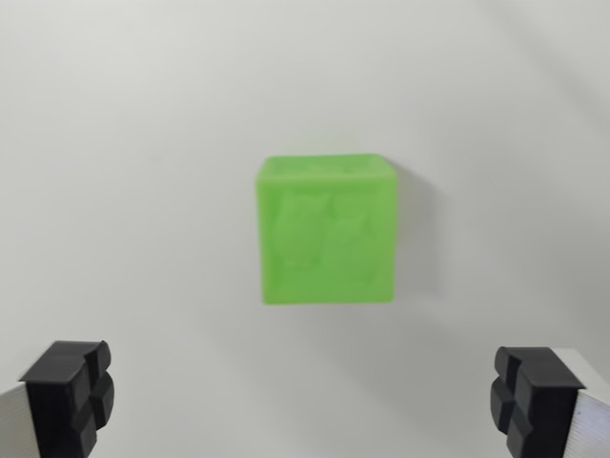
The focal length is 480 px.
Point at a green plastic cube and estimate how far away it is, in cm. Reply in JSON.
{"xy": [327, 207], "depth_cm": 18.7}
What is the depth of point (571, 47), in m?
0.221
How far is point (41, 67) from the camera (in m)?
0.222
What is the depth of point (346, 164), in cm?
20.7
